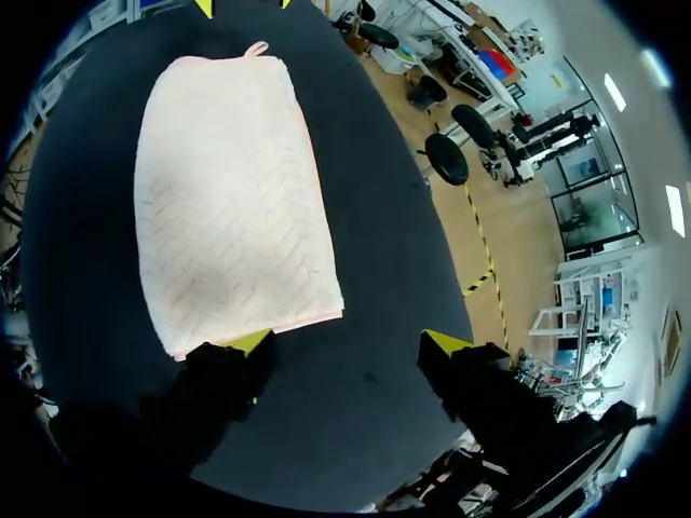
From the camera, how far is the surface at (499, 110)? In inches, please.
43.9 in or so.
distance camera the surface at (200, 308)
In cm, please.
Approximately 17.0 cm.
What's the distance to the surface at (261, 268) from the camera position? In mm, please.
Close to 203 mm.
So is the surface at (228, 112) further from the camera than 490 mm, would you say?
no
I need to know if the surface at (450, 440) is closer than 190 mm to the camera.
no
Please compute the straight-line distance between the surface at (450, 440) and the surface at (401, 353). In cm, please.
roughly 24.1 cm
